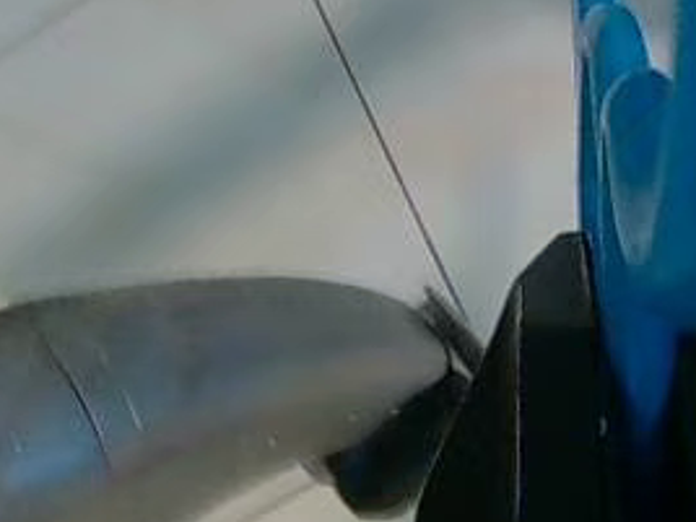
Input: how far between pixel 679,351 and pixel 398,357
(A) 120.2cm
(B) 199.8cm
(C) 72.3cm
(D) 43.5cm
Output: (D)
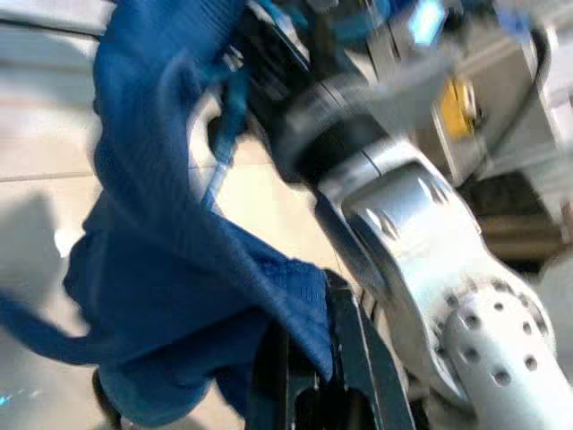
Input: how far between pixel 533,361 and pixel 485,351
Output: 2.0cm
